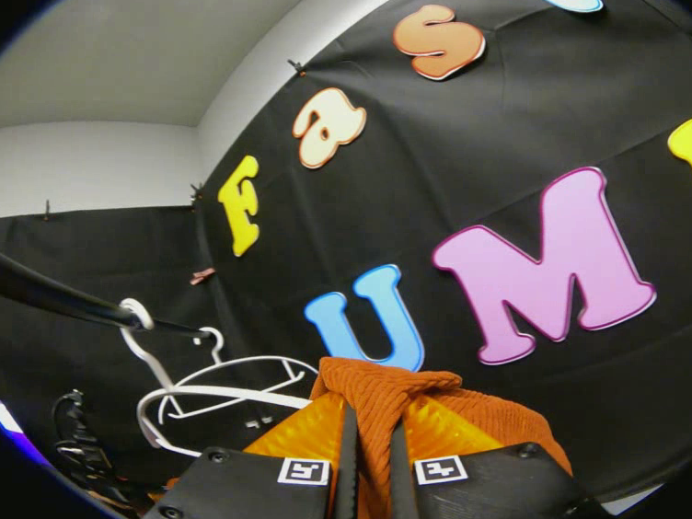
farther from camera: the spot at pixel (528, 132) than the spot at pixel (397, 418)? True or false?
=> true
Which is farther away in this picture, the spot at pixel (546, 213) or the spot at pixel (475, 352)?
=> the spot at pixel (475, 352)
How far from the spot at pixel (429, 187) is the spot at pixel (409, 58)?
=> around 36.5 cm
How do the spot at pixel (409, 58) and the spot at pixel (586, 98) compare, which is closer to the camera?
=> the spot at pixel (586, 98)
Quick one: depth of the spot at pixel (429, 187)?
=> around 51.1 cm
